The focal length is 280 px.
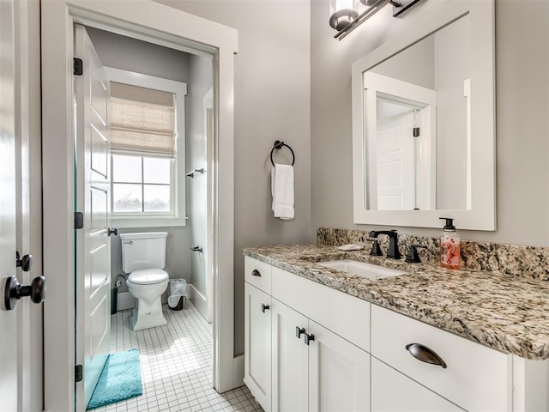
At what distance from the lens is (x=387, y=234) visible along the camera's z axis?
4.39ft

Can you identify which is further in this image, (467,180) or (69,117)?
(69,117)

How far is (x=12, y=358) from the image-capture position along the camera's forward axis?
682mm

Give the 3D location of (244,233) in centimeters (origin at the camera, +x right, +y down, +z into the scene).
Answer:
(-19, 18, 177)

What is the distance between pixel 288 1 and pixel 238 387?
2.51 metres

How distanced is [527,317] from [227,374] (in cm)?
156

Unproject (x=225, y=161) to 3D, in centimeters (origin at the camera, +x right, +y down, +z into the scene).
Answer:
(-29, -26, 167)

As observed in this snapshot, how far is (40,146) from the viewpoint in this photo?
1.27 meters

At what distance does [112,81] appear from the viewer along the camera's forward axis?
9.50 ft

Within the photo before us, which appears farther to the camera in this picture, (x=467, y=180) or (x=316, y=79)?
(x=316, y=79)

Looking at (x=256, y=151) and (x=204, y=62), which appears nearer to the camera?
(x=256, y=151)

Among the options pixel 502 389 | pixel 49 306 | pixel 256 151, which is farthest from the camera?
pixel 256 151

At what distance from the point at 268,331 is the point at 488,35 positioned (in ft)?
4.91

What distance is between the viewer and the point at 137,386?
1675 millimetres

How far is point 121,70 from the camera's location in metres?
2.92

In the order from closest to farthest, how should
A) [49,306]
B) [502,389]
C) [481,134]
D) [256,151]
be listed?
[502,389] → [481,134] → [49,306] → [256,151]

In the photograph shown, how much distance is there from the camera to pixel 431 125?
1.24 meters

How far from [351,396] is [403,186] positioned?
36.9 inches

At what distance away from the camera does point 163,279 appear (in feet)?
8.39

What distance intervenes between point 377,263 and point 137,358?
1.80m

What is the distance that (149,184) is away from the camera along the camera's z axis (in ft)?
10.5

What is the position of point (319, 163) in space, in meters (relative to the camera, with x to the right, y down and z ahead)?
(0.31, -0.29, 1.92)

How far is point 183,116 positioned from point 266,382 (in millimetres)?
2880
